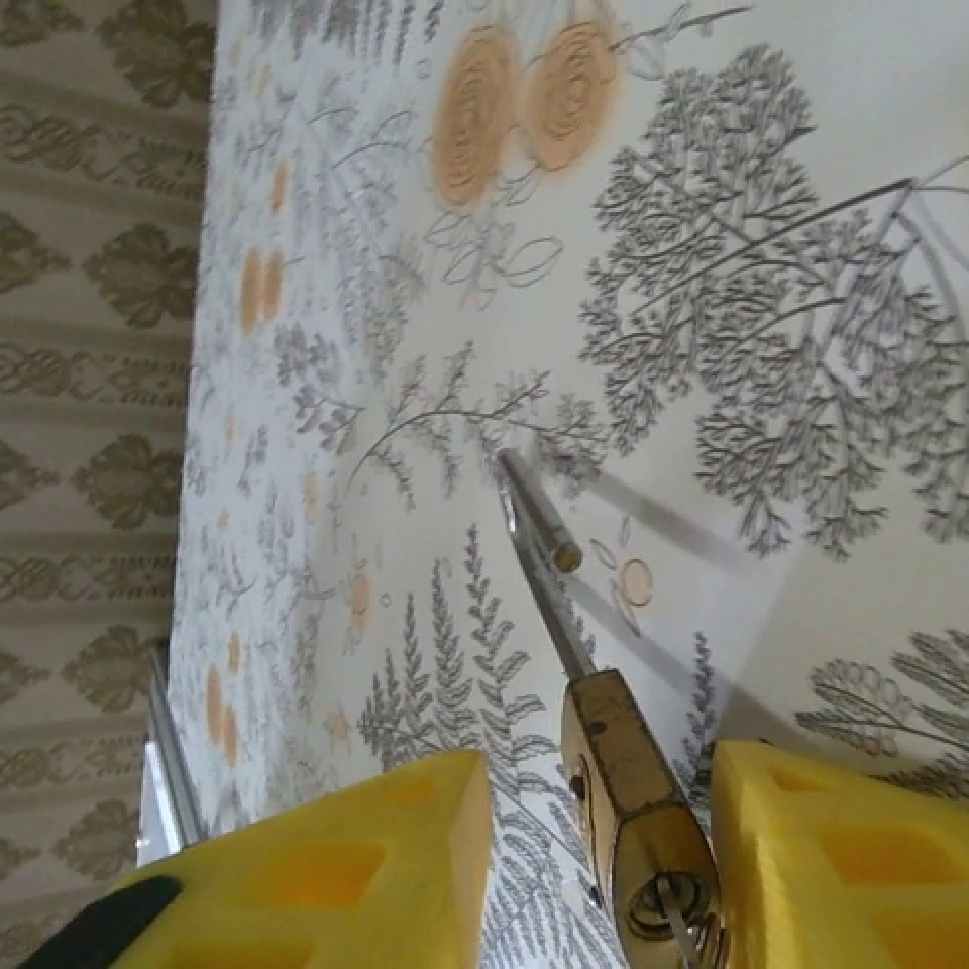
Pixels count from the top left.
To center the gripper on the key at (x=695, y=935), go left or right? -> Right
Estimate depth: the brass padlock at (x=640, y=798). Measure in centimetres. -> Approximately 9.0 cm
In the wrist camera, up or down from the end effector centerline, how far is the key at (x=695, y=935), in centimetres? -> 1.2 cm down
